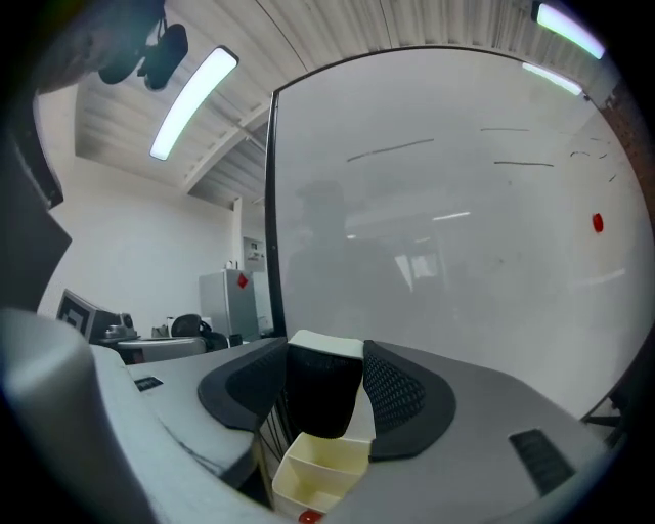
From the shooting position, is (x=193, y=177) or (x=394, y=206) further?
(x=193, y=177)

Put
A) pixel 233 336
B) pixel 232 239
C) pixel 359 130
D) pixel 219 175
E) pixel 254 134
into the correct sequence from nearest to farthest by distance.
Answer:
pixel 359 130 < pixel 233 336 < pixel 254 134 < pixel 219 175 < pixel 232 239

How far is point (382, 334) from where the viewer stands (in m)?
0.164

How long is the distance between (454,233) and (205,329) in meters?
1.202

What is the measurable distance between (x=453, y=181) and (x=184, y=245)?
9.595ft

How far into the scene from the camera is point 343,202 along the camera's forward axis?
198mm

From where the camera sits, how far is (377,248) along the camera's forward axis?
6.98 inches

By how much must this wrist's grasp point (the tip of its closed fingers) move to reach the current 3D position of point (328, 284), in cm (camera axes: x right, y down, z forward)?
(0.7, -2.4, 8.8)

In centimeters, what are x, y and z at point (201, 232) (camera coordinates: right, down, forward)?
(-211.9, -47.1, 214.9)

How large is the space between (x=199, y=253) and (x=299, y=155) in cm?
273.2

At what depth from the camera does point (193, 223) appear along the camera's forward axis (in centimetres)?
204.8

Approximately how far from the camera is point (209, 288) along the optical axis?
1.871 metres

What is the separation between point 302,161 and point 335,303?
23.1cm

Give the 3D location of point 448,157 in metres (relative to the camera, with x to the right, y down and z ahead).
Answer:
(0.160, -0.138, 0.151)

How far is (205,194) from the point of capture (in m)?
2.290

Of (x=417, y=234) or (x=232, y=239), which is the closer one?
(x=417, y=234)

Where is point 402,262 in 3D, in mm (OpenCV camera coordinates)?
(85, 2, 165)

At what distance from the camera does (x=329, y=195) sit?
0.207 metres

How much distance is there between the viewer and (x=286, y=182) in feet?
0.781

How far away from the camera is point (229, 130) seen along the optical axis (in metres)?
1.381

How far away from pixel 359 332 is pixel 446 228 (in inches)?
6.22

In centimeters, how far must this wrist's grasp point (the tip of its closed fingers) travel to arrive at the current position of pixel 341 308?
8.2

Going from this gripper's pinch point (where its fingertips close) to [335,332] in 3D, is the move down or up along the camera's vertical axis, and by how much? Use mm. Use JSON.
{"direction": "down", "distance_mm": 37}

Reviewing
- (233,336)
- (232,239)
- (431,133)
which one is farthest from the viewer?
(232,239)

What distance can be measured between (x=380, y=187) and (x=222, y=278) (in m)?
2.204

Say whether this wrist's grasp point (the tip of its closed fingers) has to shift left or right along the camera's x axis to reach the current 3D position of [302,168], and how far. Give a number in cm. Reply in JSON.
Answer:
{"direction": "left", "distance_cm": 3.5}

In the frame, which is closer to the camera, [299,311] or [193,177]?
[299,311]
